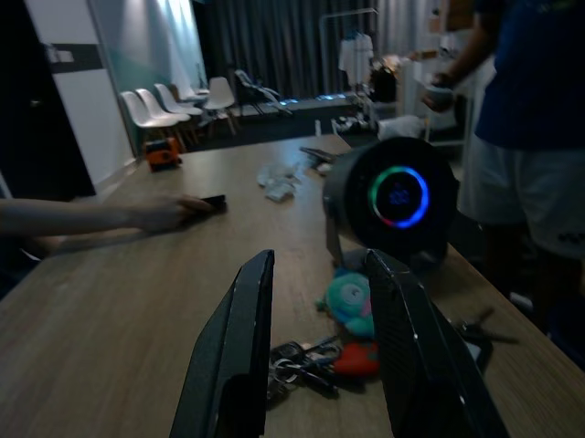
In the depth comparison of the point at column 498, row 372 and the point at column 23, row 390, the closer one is the point at column 498, row 372.
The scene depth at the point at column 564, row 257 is 990 mm.
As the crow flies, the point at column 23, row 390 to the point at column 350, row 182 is 433 mm.
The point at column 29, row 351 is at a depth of 455 mm.
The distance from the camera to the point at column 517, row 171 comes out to 972 mm.
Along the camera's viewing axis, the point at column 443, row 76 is 991 mm out.
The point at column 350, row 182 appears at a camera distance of 438 mm.
